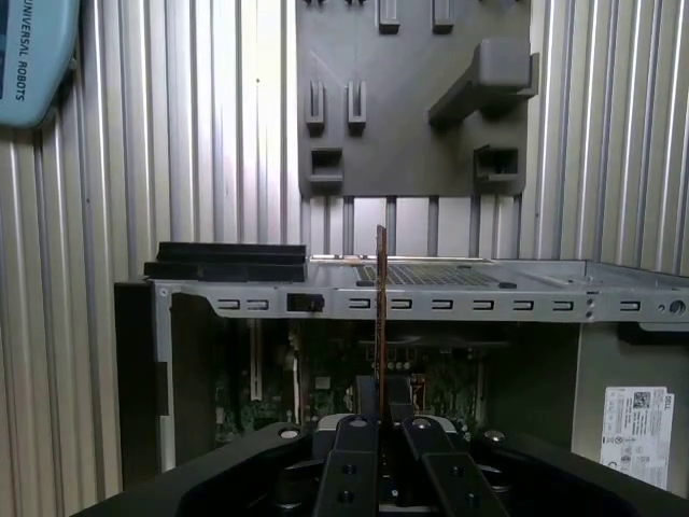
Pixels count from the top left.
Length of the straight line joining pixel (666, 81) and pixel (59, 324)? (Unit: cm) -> That's roughly 60.5 cm.
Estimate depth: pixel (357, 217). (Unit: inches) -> 15.4 in, roughly.
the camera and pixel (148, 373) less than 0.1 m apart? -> No
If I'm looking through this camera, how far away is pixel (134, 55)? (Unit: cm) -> Roughly 37.0 cm from the viewpoint.
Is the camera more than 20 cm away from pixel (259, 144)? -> Yes
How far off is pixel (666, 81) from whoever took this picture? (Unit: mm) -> It's roughly 386 mm from the lens.
